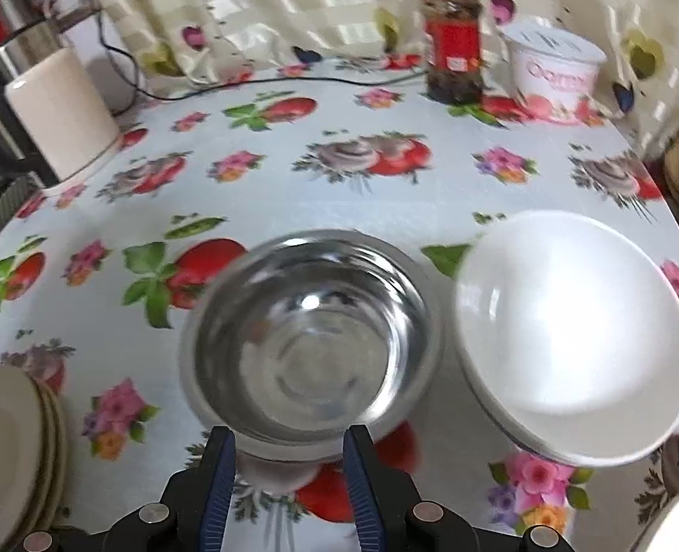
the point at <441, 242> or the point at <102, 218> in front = point at <441, 242>
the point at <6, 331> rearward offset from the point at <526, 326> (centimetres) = 10.9
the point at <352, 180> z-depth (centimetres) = 31.5
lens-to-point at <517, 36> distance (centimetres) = 31.7
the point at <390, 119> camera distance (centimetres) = 37.7
